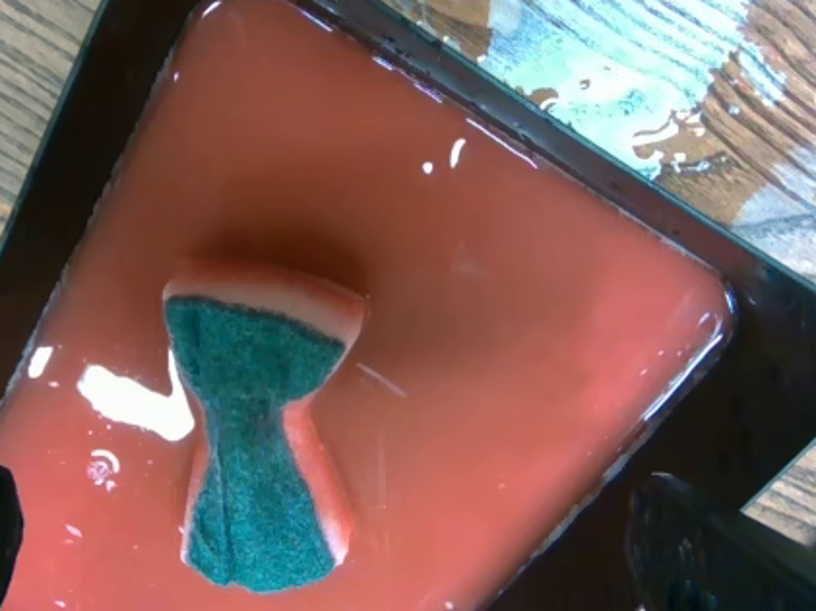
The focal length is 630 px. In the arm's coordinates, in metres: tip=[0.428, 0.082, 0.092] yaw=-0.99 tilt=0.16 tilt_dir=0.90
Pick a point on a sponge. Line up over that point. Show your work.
Sponge: pixel (266, 324)
Spot straight below the gripper: (336, 332)
Gap right in the picture ≈ -0.018 m
Gap up in the picture ≈ 0.002 m
Picture right, in the arm's axes = (cos(yaw), sin(yaw)) = (cos(-0.99), sin(-0.99)) = (0.549, -0.836)
Picture up, in the arm's axes = (-sin(yaw), cos(yaw)) = (0.836, 0.549)
Move = gap right × picture right + gap up × picture up = -0.018 × (0.549, -0.836) + 0.002 × (0.836, 0.549) = (-0.008, 0.016) m
New position = tip + move = (0.428, 0.082) + (-0.008, 0.016) = (0.420, 0.098) m
Distance to move = √((-0.008)² + 0.016²) = 0.018 m
Lined up before the move (within 0.02 m)? 0.018 < 0.02, so yes
